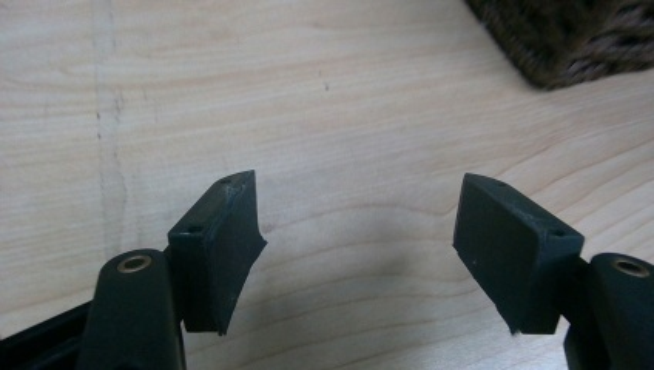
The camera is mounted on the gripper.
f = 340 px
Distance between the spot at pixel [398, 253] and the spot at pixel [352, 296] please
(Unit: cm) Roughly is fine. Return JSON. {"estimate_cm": 2}
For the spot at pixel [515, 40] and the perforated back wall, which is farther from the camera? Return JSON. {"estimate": null}
